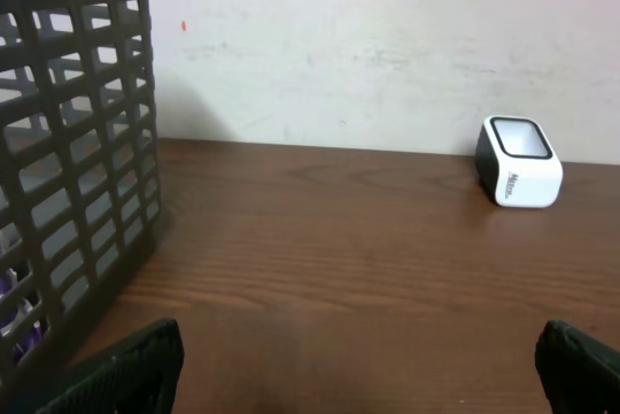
Relative to the end effector, the basket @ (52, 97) falls on the left.
The gripper's remaining advance to be level with the basket is 13 cm.
